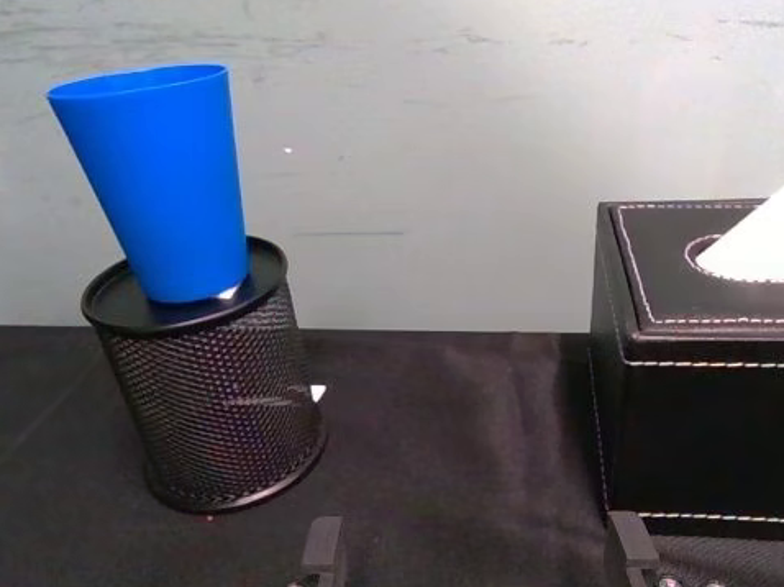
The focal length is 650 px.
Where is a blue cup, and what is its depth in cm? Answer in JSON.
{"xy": [151, 130], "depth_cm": 21.4}
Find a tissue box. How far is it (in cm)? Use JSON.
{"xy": [770, 409], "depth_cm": 21.8}
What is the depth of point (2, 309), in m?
0.819
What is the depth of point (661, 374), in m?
0.217
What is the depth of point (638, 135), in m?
0.571
